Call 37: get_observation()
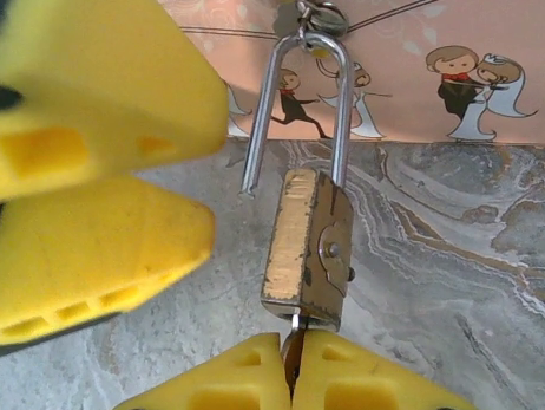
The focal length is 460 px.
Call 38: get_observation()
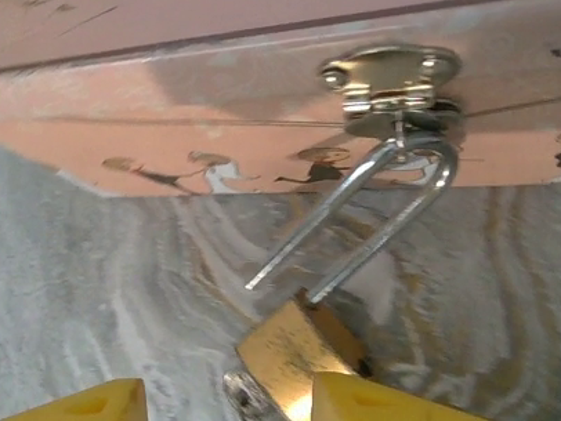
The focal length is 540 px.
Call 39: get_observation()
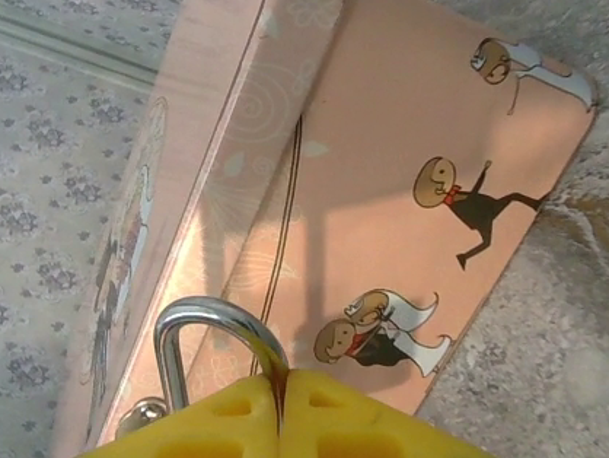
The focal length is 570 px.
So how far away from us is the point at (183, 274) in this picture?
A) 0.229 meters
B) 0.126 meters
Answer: B
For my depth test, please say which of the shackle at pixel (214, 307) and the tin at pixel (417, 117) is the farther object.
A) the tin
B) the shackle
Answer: A
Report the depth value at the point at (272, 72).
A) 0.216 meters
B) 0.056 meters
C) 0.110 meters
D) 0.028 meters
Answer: C
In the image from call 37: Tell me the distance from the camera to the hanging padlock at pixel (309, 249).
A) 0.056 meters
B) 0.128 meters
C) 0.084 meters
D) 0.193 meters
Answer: C
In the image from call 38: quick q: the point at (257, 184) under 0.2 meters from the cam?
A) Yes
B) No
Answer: A
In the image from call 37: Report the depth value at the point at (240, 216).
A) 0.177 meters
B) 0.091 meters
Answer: A
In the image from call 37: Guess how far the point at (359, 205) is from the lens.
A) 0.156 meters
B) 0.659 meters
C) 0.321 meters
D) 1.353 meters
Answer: A
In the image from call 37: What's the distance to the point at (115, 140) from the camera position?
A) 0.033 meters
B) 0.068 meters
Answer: B
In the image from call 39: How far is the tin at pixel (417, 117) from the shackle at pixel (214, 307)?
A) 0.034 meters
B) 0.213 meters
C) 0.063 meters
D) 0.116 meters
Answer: C
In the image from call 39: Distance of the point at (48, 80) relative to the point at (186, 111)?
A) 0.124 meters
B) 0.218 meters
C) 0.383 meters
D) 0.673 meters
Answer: D
